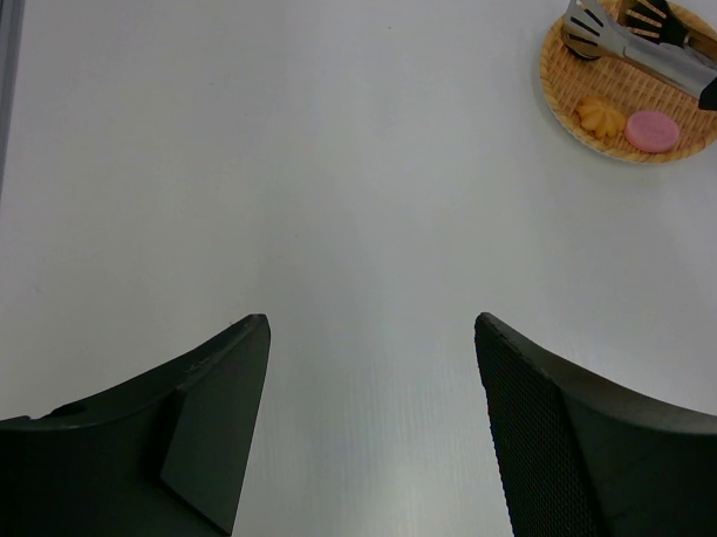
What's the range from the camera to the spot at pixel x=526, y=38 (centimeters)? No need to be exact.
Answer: About 44 centimeters from the camera.
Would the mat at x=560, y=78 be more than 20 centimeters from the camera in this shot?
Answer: yes
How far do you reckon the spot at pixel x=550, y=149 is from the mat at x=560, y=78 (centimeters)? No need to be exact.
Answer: They're about 7 centimeters apart.
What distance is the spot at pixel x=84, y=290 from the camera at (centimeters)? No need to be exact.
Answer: 39 centimeters.
